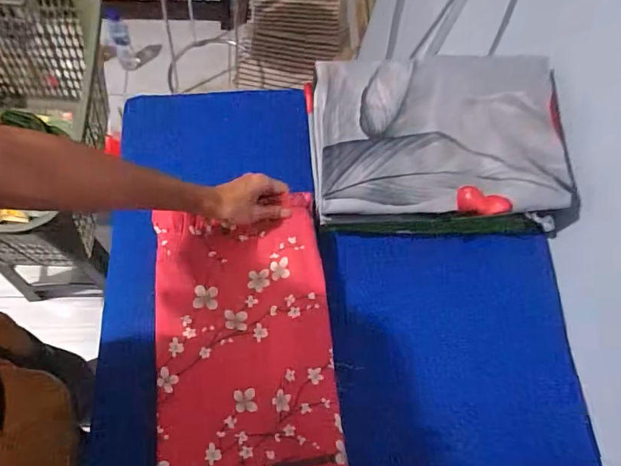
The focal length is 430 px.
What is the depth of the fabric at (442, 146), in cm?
59.4
